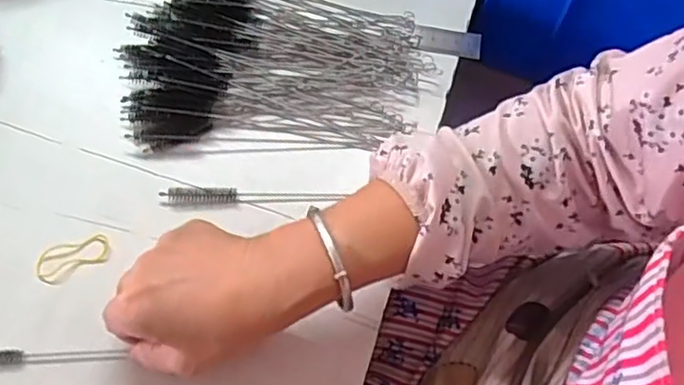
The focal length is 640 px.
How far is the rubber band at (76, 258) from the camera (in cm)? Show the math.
Edge pixels: (35, 274), (109, 240)
Physical span ≈ 5.5 cm
Apparent span = √((109 - 35)² + (274 - 240)²) = 81 px
Depth = focal length · physical span / apparent span = 640 · 5.5 / 81 = 43.5 cm
